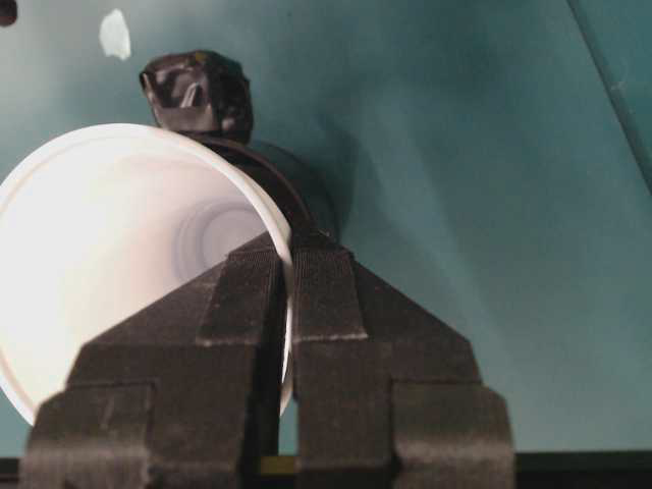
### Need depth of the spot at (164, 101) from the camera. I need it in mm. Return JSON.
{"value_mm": 189}

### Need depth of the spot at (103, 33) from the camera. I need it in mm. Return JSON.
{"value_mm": 257}

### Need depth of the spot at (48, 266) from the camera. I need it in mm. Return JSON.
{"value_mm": 168}

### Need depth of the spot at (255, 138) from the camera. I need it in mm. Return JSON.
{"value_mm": 254}

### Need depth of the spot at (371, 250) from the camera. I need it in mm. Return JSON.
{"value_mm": 255}

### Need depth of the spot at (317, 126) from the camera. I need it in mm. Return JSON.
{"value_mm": 251}

